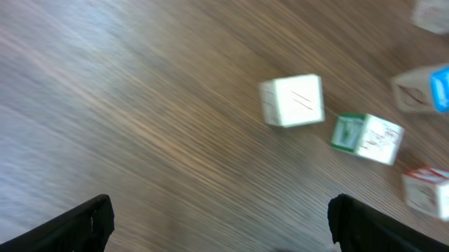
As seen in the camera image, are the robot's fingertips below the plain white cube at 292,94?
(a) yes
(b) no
a
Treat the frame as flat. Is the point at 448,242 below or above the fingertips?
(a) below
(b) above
a
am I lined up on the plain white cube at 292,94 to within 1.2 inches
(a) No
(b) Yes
a
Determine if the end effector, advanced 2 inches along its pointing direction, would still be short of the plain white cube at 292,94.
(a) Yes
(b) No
a
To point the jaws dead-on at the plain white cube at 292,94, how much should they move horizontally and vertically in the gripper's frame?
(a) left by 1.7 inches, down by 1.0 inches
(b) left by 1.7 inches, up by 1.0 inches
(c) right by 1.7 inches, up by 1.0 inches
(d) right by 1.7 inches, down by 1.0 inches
c
